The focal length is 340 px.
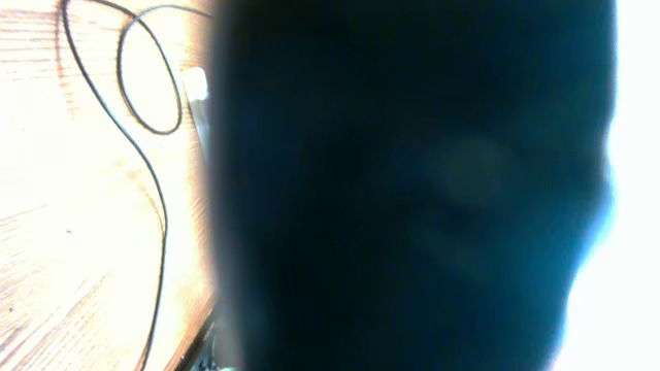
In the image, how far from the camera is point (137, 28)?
50.1cm

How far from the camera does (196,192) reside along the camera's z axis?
24.47 inches

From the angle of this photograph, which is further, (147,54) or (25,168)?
(147,54)

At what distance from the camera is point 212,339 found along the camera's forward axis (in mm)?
547

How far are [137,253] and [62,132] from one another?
17.4cm

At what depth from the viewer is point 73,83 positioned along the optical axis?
0.373m

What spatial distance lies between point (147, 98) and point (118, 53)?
0.238 ft

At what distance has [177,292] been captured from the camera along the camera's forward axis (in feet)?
1.708

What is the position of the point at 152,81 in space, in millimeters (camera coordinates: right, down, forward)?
(-281, -164, 523)

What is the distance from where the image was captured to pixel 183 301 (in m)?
0.530

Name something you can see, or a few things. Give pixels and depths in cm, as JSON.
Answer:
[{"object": "wooden table", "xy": [62, 257], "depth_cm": 33.1}, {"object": "black charger", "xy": [166, 232], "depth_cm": 51.0}]

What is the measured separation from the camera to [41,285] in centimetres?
30.7

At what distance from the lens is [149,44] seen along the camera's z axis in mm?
526

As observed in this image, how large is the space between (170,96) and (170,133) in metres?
0.068

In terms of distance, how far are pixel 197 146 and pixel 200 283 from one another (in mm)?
258

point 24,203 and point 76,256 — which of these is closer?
point 24,203

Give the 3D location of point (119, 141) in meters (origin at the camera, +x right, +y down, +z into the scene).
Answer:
(-0.276, -0.058, 0.433)

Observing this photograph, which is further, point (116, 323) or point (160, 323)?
point (160, 323)
